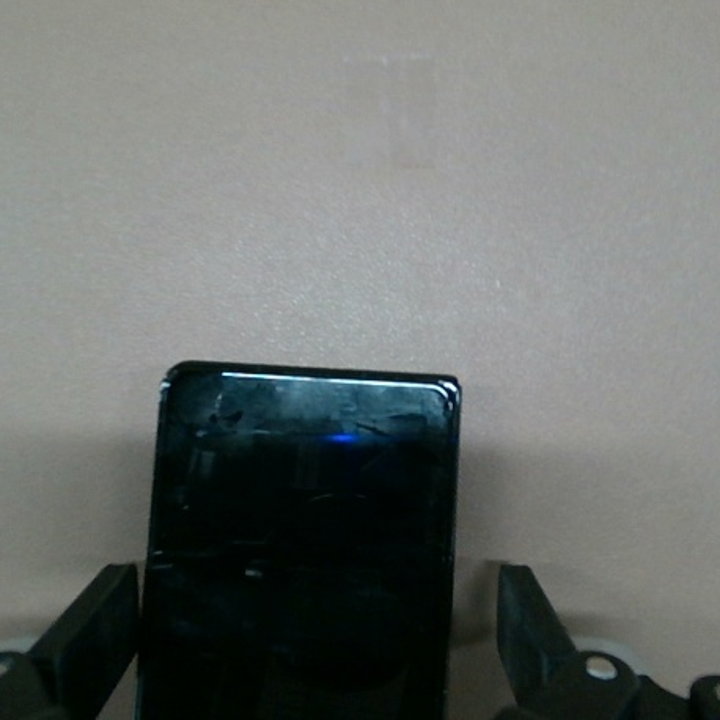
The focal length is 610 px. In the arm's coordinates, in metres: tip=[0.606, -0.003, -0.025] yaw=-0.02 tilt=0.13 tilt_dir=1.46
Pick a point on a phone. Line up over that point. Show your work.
Phone: pixel (297, 590)
Going straight down, the gripper lands at: (318, 579)
Gap right in the picture ~ -0.003 m
Gap up in the picture ~ 0.009 m
Picture right, in the arm's axes = (cos(yaw), sin(yaw)) = (cos(-0.02), sin(-0.02)) = (1.000, -0.020)
Picture up, in the arm's axes = (-sin(yaw), cos(yaw)) = (0.020, 1.000)
Move = gap right * picture right + gap up * picture up = -0.003 * (1.000, -0.020) + 0.009 * (0.020, 1.000) = (-0.003, 0.009) m
Goal = tip + move = (0.606, -0.003) + (-0.003, 0.009) = (0.603, 0.006) m
Length of the move = sqrt((-0.003)**2 + 0.009**2) = 0.009 m
Lined up before moving (within 0.02 m)? 0.009 < 0.02, so yes
